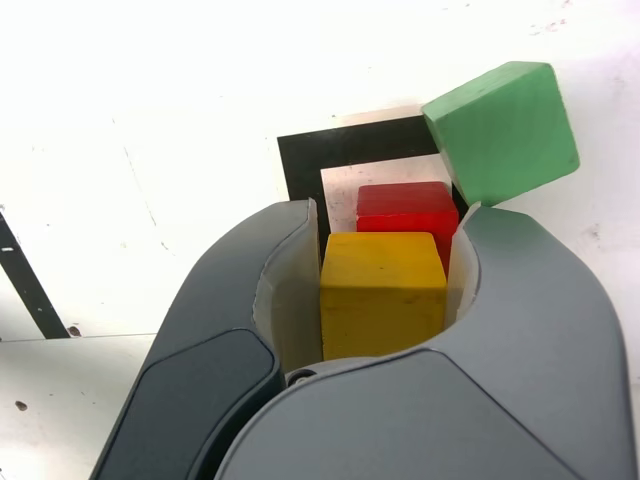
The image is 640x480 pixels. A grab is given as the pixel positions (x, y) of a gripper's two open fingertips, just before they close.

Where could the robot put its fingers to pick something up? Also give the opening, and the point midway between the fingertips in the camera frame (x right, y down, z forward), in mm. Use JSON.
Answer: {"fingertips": [[415, 161], [564, 92]], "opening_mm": 63, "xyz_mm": [71, -47, 163]}

